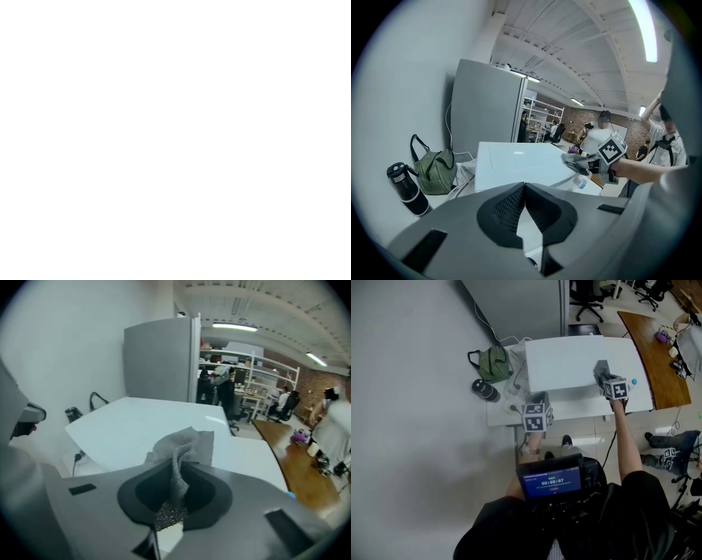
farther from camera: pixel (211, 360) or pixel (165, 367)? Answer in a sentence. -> Ranking pixel (211, 360) and pixel (165, 367) by depth, the farther comes out as pixel (211, 360).
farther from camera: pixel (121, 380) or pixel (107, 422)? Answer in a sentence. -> Ranking pixel (121, 380) and pixel (107, 422) by depth, the farther comes out as pixel (121, 380).
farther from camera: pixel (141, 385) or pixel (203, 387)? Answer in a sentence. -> Ranking pixel (141, 385) and pixel (203, 387) by depth, the farther comes out as pixel (203, 387).
